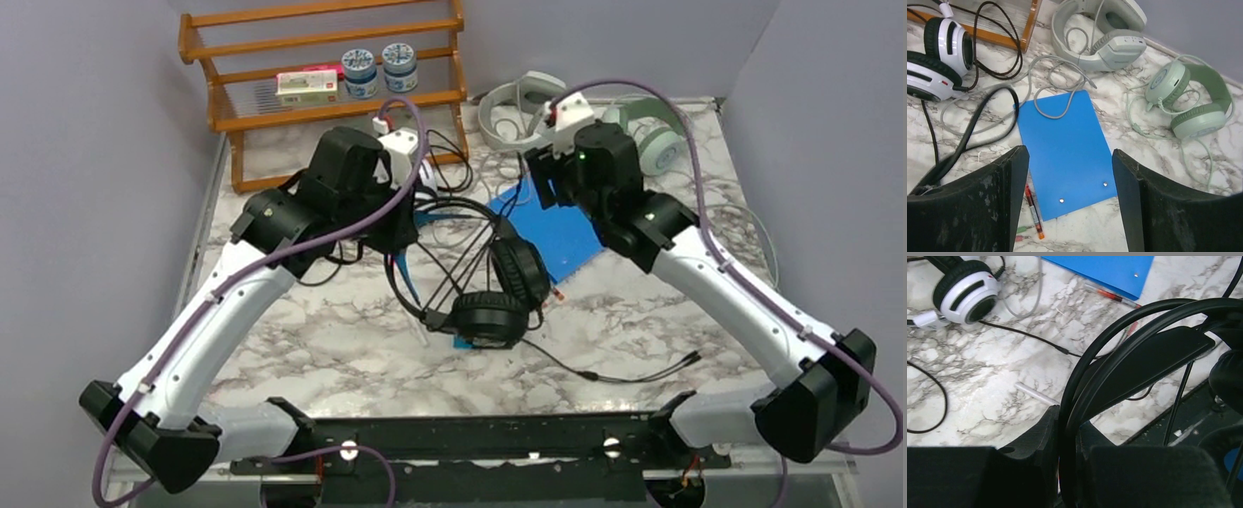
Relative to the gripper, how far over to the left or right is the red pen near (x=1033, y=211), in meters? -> About 0.070 m to the left.
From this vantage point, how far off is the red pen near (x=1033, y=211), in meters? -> I'd say 0.363 m.
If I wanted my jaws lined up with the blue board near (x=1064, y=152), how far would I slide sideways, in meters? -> 0.016 m to the left, roughly.
